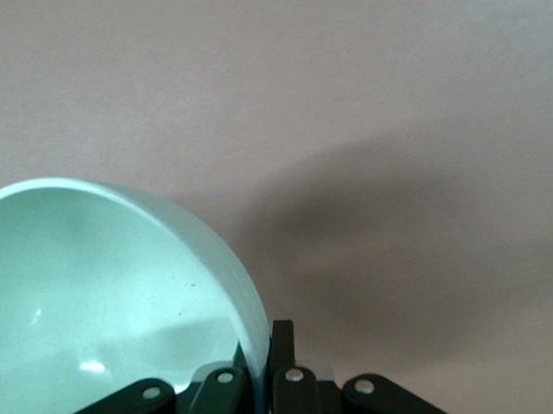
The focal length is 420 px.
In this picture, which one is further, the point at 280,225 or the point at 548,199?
the point at 280,225

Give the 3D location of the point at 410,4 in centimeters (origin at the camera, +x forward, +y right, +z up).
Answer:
(20.4, 6.8, 10.2)

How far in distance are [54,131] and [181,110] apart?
0.100 metres

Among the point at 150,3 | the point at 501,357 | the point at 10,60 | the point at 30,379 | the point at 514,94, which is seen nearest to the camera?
the point at 30,379

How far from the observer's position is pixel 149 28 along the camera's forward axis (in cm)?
25.2

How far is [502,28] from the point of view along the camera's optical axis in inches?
7.61

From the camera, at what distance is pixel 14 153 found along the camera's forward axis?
0.305 meters

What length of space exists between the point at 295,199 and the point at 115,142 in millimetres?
126

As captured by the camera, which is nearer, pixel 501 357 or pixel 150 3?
pixel 501 357

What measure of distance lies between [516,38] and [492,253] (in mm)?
109

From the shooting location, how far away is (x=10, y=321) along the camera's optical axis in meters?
0.166

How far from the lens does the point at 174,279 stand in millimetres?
175

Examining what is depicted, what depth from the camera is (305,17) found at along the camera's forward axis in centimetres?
22.1

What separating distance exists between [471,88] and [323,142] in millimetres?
81

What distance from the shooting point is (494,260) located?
21.8cm

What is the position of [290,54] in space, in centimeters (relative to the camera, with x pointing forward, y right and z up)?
(22.9, 0.7, 8.4)

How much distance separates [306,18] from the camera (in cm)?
22.2

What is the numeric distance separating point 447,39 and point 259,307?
6.30 inches

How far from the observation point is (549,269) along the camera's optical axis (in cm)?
21.0

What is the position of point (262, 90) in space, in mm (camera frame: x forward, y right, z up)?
(238, -8, 67)

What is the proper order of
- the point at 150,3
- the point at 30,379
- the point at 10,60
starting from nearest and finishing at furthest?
the point at 30,379 < the point at 150,3 < the point at 10,60

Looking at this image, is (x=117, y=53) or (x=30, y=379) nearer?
(x=30, y=379)

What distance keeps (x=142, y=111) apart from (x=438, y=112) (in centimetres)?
17.8
